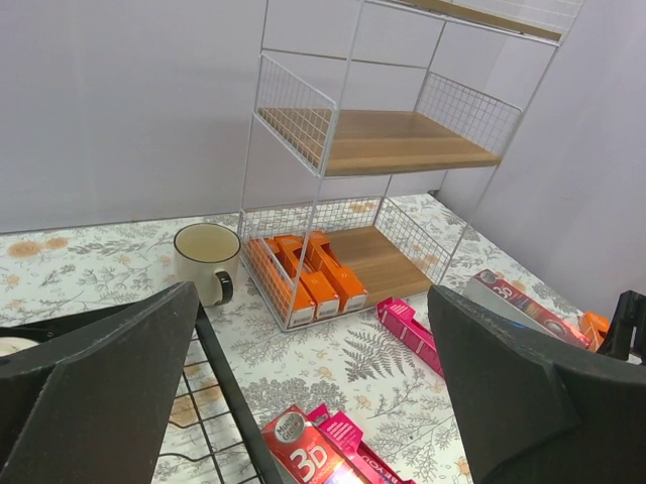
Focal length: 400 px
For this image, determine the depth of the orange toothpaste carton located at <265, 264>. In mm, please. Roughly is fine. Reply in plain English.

The camera is separated from the orange toothpaste carton located at <265, 264> by 587 mm.

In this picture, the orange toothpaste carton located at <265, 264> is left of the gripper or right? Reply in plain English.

To bring the tool in line with the orange toothpaste carton located at <265, 264>, nudge it left.

